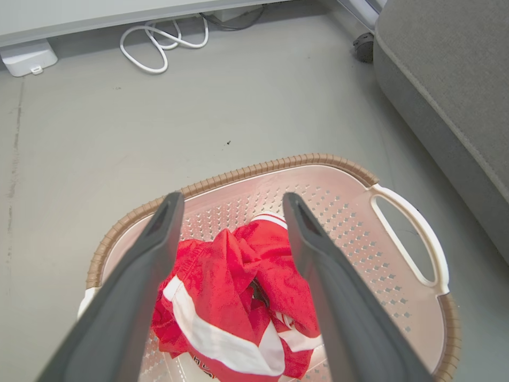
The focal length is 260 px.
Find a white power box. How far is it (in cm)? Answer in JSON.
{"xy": [26, 56], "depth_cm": 48.3}
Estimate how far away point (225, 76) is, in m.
0.54
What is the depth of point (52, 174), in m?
0.41
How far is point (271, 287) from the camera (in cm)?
23.9
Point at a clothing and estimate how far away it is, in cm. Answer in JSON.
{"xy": [231, 302], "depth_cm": 20.4}
